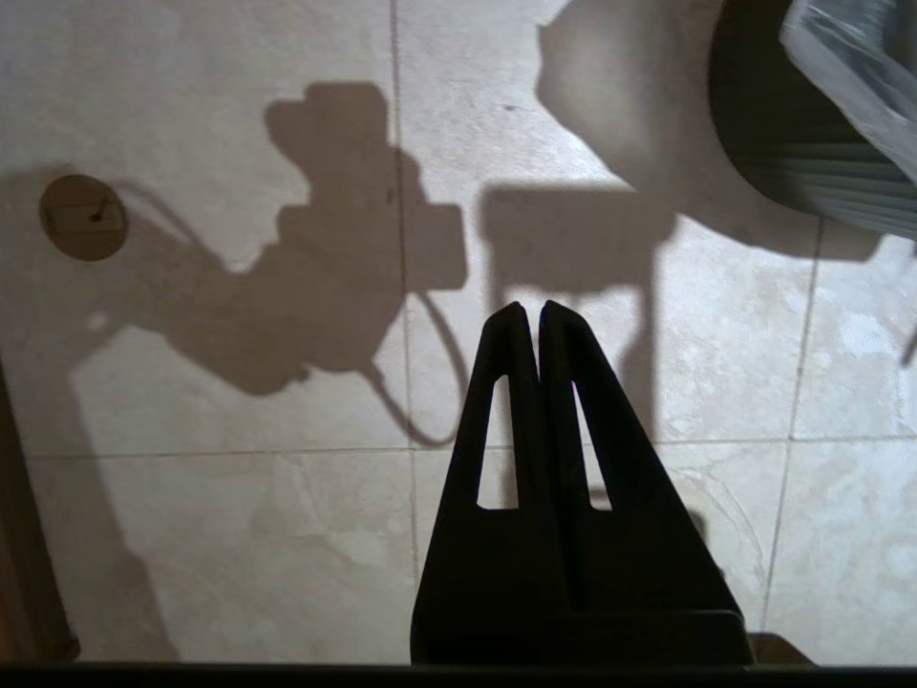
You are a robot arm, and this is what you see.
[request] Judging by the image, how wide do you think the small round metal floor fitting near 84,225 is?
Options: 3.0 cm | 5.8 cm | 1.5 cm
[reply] 5.8 cm
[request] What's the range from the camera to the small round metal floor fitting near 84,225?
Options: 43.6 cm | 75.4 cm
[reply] 43.6 cm
